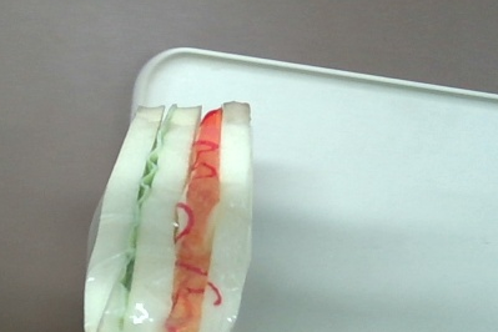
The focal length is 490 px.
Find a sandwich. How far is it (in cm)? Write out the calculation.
Location: (170, 281)
Endpoints: (86, 274), (239, 306)
Apparent span = sqrt((239 - 86)^2 + (306 - 274)^2) = 156 px
Actual span: about 4.6 cm
Distance = focal length * actual span / apparent span = 490 * 4.6 / 156 = 14.4 cm
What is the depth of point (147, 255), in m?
0.146
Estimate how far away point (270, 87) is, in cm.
34.5
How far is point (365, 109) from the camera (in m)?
0.348
